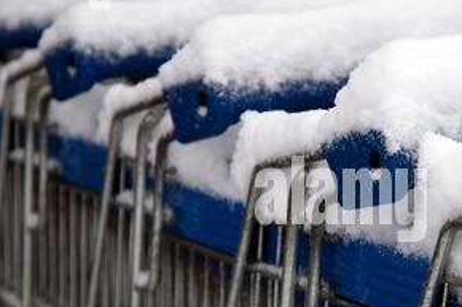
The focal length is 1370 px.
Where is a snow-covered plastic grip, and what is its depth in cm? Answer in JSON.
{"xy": [231, 104], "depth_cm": 114.9}
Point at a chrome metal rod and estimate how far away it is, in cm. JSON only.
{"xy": [29, 260], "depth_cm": 156.3}
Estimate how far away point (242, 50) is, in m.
1.150
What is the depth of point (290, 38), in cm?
115.9
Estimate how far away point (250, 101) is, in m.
1.156
